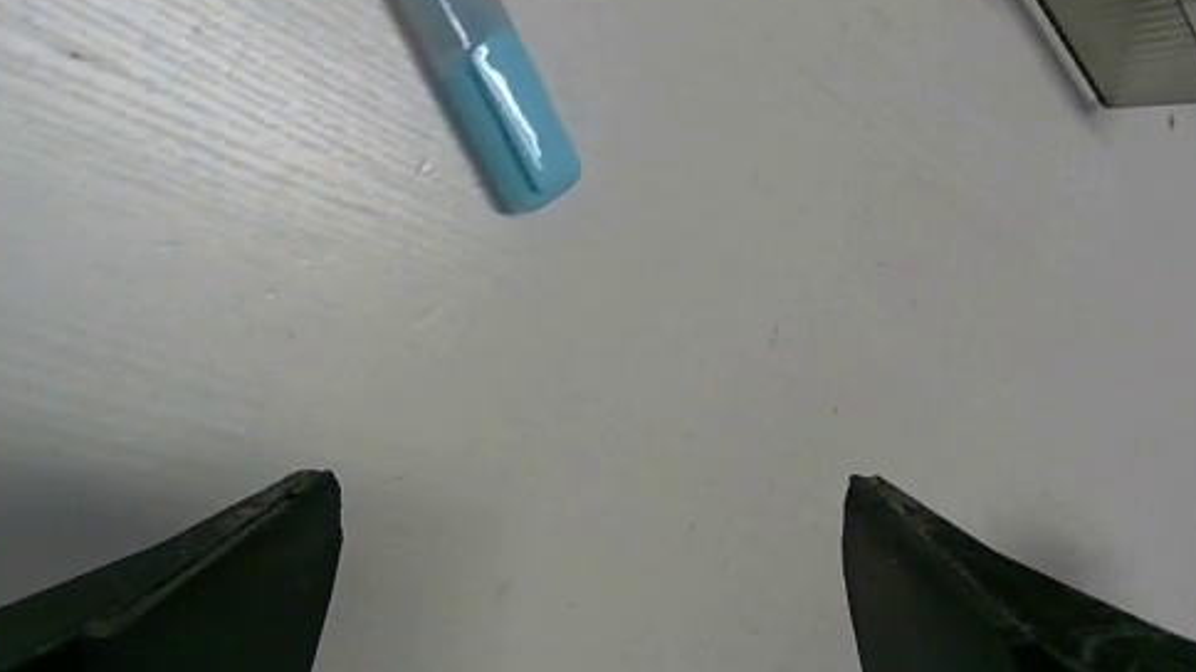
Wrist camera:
1. Before I pick it up, is the light blue cap wider than 6 centimeters? Write 1 for yes and 0 for no.
0
2. What's your best estimate of how long the light blue cap is, in centimetres? A rough figure will do.
About 4 centimeters.
